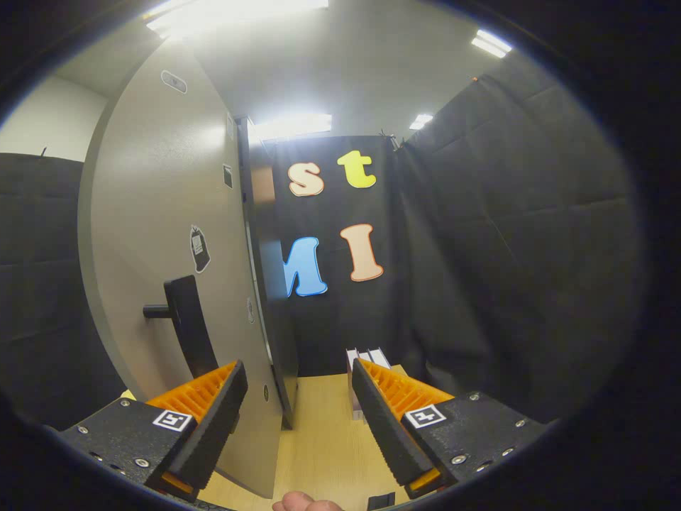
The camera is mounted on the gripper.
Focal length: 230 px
the spot at 340,217 depth (from camera) = 0.988 metres
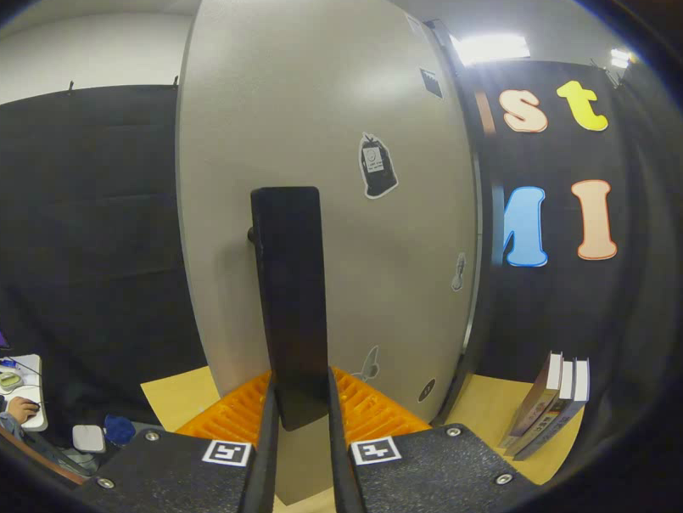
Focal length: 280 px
the spot at 171,197 depth (from camera) = 1.037 metres
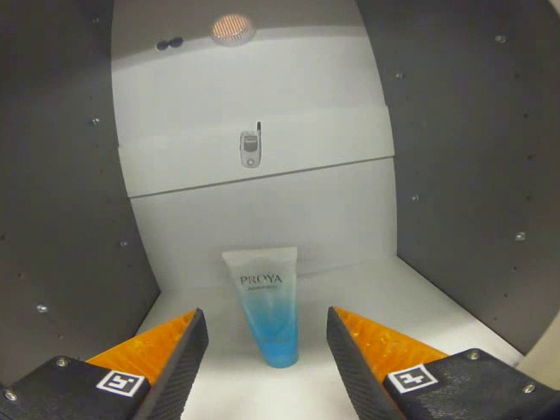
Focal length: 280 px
the spot at 486,180 depth (from camera) = 0.184 metres
